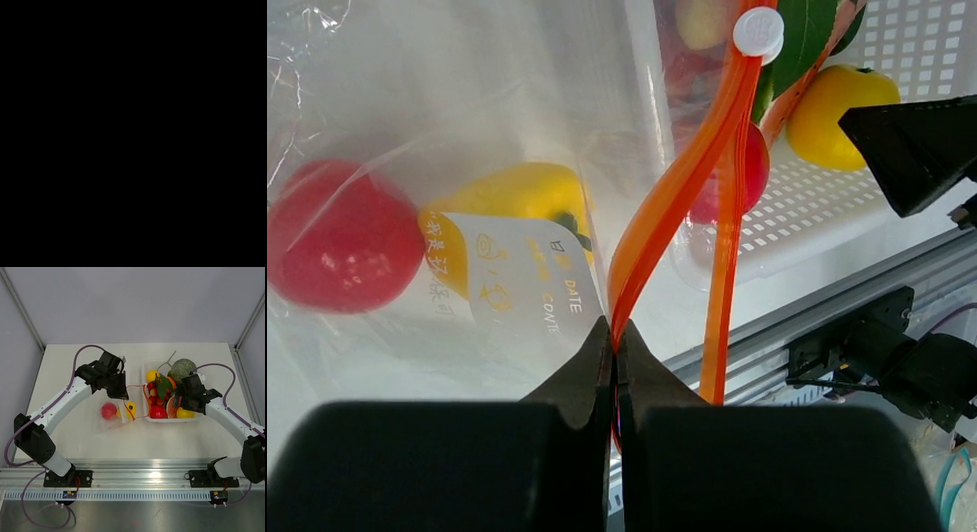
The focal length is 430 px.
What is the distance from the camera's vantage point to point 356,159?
0.25m

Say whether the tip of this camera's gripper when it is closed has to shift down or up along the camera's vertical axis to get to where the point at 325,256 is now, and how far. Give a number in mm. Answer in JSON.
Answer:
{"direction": "up", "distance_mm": 26}

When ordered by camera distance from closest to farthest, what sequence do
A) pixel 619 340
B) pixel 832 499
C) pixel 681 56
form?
1. pixel 832 499
2. pixel 619 340
3. pixel 681 56

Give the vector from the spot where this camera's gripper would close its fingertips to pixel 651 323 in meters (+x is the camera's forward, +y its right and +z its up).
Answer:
(0.248, 0.027, -0.029)

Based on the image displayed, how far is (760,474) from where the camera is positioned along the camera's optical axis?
31 mm

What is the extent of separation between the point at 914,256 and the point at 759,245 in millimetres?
368

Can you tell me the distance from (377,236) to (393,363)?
0.422ft

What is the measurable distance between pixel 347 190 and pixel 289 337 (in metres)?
0.12

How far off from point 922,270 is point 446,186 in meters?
0.56

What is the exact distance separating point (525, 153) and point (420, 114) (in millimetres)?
67

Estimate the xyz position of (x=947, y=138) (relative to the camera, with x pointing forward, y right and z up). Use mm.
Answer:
(218, 165, 67)

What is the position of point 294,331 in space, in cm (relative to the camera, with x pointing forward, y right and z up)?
(27.5, -21.2, -3.9)

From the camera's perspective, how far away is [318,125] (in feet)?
0.79

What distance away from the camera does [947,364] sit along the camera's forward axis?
42.0 centimetres

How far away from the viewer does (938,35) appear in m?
0.30

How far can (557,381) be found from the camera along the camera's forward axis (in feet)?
0.29

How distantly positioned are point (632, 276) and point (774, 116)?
24.5cm

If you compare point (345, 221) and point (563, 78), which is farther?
point (563, 78)

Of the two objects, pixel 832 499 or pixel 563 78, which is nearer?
pixel 832 499

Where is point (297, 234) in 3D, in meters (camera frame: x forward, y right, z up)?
(0.210, -0.160, 0.018)

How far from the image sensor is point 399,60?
0.805ft

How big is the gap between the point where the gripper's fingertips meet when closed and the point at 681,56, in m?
0.16

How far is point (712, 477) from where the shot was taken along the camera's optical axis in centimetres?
3.1

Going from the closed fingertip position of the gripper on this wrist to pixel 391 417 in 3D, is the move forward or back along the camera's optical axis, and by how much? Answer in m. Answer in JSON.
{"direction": "back", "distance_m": 0.116}

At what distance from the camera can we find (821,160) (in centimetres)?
33.0

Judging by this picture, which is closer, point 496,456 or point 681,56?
point 496,456

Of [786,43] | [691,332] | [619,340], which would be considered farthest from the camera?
[691,332]
